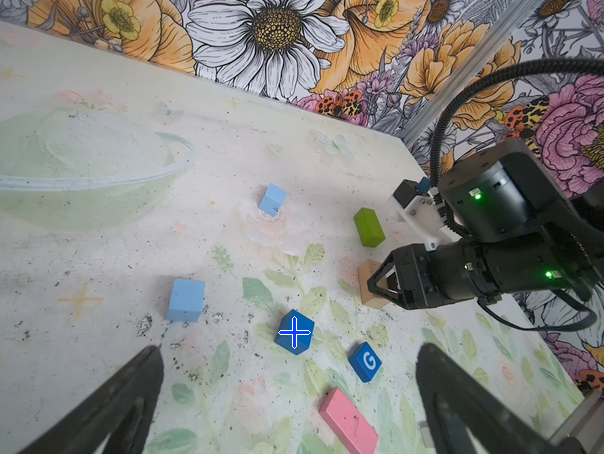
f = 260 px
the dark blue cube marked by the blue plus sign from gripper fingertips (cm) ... 20
